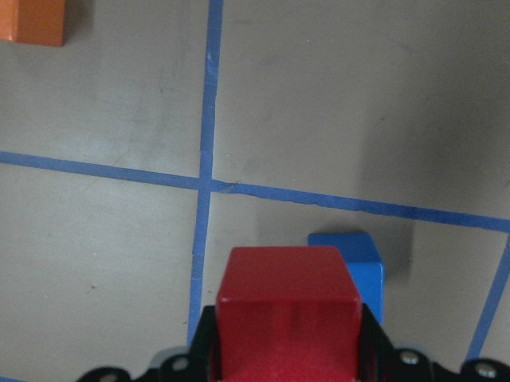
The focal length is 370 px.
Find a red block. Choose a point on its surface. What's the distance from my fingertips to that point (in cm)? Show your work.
Where the fingertips would meet: pixel (284, 326), depth ≈ 16.0 cm
Red block: pixel (289, 302), depth ≈ 12.6 cm
Forward = object depth - fingertip depth = 12.6 - 16.0 = -3.4 cm
Right of the fingertips ≈ -0.1 cm
Down from the fingertips ≈ -2.1 cm
Distance = √(forward² + right² + down²) = √((-3.4)² + (-0.1)² + (-2.1)²) = 4.0 cm
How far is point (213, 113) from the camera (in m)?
0.27
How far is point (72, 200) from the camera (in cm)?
30.6
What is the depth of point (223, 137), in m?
0.28
